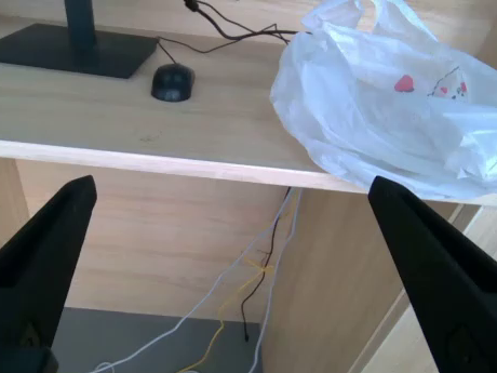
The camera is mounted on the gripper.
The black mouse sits 41.2 centimeters from the camera.
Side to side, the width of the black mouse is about 4.7 centimeters.
